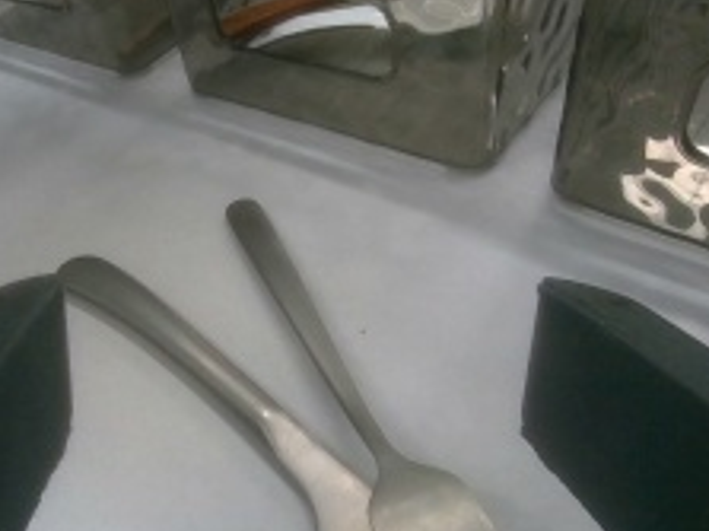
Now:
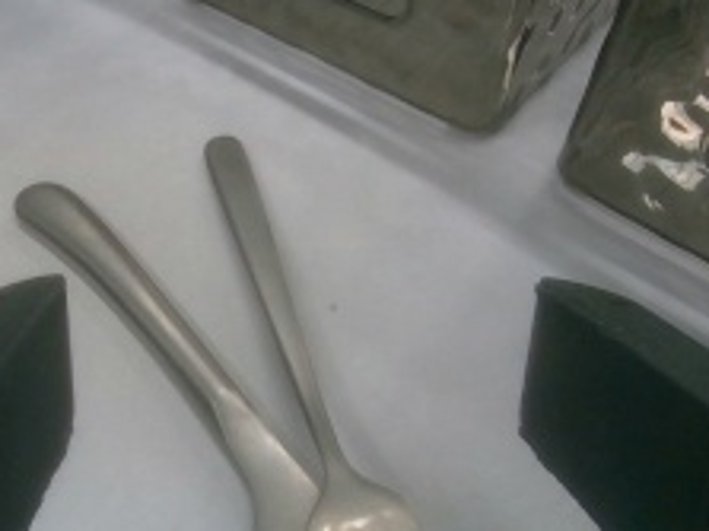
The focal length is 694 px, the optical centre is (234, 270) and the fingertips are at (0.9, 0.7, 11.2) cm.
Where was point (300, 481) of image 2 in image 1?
[354, 484]
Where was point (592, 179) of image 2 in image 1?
[585, 191]
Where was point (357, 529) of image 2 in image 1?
[416, 506]
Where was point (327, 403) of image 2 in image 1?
[371, 411]
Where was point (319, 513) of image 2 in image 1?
[377, 499]
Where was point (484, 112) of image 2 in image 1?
[478, 151]
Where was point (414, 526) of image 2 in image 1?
[473, 499]
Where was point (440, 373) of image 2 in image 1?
[470, 378]
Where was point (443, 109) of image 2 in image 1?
[440, 153]
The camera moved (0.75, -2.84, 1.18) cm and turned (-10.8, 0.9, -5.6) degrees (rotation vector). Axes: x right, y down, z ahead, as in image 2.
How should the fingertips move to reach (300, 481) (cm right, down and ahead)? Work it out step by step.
Same point in image 1: (354, 484)
Lens distortion: small
Corrected for the turn = (354, 484) rotated by (10.8, -0.9, 5.6) degrees = (324, 356)
Parallax in y = 356 - 481 = -125 px
Pixels from centre = 356 - 270 = 86 px
Depth = (focal length * move down - pixels from centre * move ahead) / parallax = (694 * (-2.84) - 86 * 1.18) / (-125) = (-1970.96 - 101.48) / (-125) = -2072.44 / (-125) = 16.6 cm
Right of the camera = (x - centre x) * depth / focal length = (300 - 234) * 16.6 / 694 = 1.6 cm
Down from the camera = (y - centre y) * depth / focal length = (481 - 270) * 16.6 / 694 = 5.0 cm
From the fingertips = (right, down, depth) - fingertips = (1.6, 5.0, 16.6) - (0.9, 0.7, 11.2) = (0.7, 4.3, 5.4) cm
Would closing now pinch that exact spot? no
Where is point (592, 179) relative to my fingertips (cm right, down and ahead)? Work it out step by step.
Same point in image 1: (585, 191)
Lens distortion: small
Corrected for the turn = (585, 191) rotated by (10.8, -0.9, 5.6) degrees = (596, 91)
Parallax in y = 91 - 179 = -88 px
Pixels from centre = 91 - 270 = -179 px
Depth = (focal length * move down - pixels from centre * move ahead) / parallax = (694 * (-2.84) - (-179) * 1.18) / (-88) = (-1970.96 - (-211.22)) / (-88) = -1759.74 / (-88) = 20.0 cm
Right of the camera = (x - centre x) * depth / focal length = (592 - 234) * 20.0 / 694 = 10.3 cm
Down from the camera = (y - centre y) * depth / focal length = (179 - 270) * 20.0 / 694 = -2.6 cm
From the fingertips = (right, down, depth) - fingertips = (10.3, -2.6, 20.0) - (0.9, 0.7, 11.2) = (9.4, -3.3, 8.8) cm
Would closing now pinch that exact spot? no
